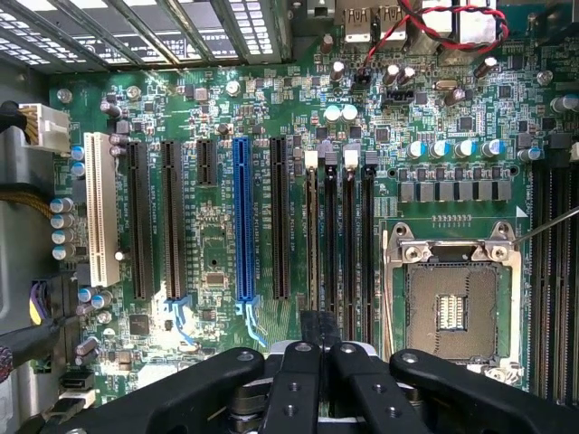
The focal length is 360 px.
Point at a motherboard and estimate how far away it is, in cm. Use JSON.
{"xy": [246, 198], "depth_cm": 19.6}
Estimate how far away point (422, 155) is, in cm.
19.5
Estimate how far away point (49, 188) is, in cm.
20.6
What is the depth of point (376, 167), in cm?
19.7
